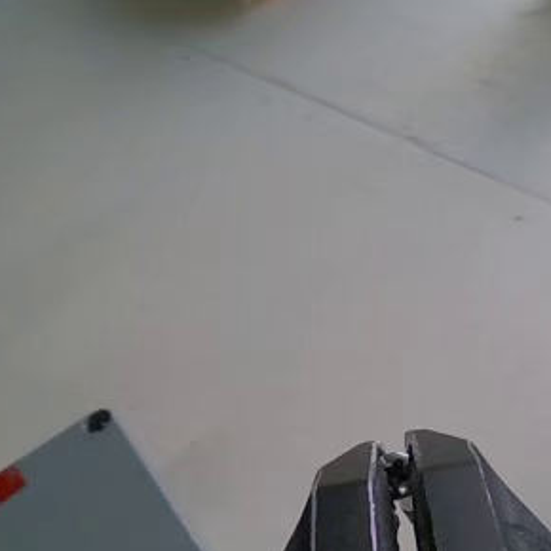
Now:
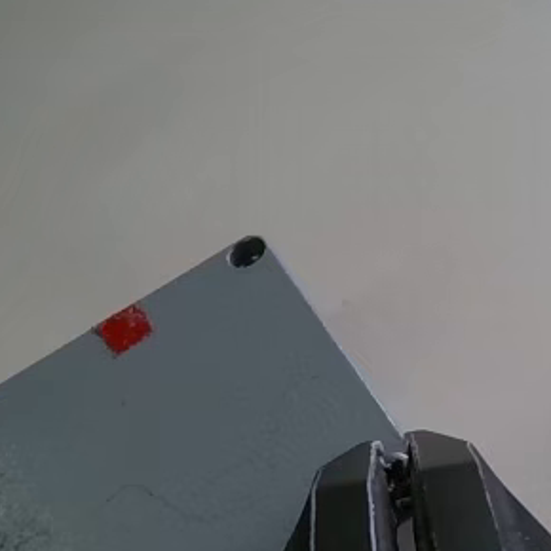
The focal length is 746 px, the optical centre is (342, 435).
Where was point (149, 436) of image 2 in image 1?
out of view
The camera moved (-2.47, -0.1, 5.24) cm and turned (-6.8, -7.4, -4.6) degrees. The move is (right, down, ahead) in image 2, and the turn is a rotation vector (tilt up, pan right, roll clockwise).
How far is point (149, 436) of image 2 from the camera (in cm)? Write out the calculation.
Same point in image 1: out of view, so can't triangulate
Estimated depth ≈ 12.2 cm
